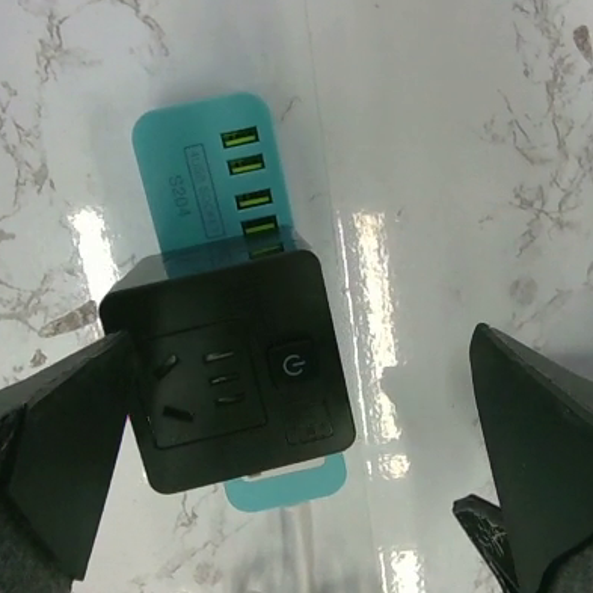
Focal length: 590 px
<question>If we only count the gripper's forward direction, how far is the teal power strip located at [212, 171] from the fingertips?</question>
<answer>8cm</answer>
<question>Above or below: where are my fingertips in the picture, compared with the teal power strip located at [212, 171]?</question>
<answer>below</answer>
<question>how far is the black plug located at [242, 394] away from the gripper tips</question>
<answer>2cm</answer>
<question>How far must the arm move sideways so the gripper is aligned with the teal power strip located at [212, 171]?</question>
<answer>3cm left</answer>
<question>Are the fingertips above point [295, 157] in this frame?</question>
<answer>no</answer>
